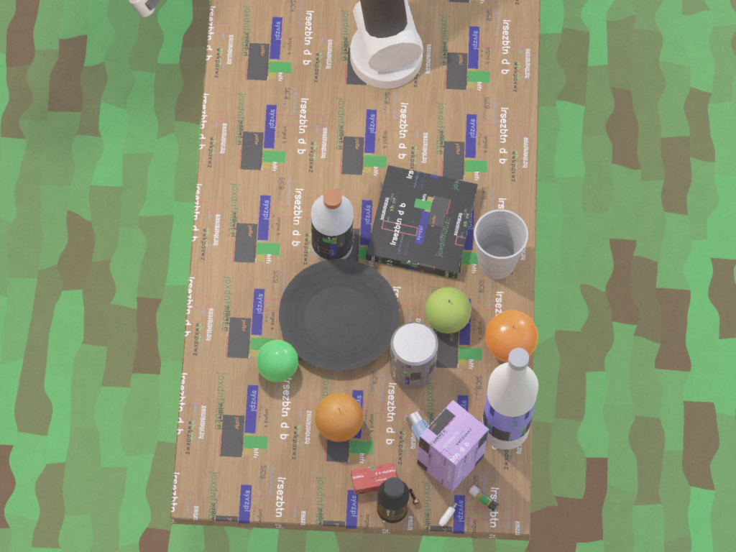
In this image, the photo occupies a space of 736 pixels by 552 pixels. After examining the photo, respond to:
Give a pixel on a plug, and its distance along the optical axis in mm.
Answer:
(448, 514), 3991 mm

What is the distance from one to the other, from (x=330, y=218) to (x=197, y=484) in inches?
18.39

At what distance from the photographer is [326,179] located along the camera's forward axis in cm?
422.9

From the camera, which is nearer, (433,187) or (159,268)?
(433,187)

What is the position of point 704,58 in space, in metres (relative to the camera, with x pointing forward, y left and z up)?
(5.177, -0.680, 0.440)

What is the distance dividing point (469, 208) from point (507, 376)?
1.441 feet

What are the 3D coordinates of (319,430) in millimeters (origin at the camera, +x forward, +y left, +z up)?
(4017, 76, -243)

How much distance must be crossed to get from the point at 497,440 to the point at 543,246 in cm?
104.7

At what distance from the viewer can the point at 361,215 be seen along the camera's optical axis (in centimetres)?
420.4

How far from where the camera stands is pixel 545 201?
5.04 metres

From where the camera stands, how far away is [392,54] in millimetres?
4208

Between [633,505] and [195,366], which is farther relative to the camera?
[633,505]

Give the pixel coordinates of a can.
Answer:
(413, 355)

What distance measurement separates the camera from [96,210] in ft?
16.47

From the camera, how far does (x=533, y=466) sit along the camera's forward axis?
4824 millimetres

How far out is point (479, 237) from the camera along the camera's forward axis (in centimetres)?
412.2

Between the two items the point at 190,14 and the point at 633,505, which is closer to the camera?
the point at 633,505

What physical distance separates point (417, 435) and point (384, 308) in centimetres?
22.5

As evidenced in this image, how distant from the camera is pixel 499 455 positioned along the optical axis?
13.263ft
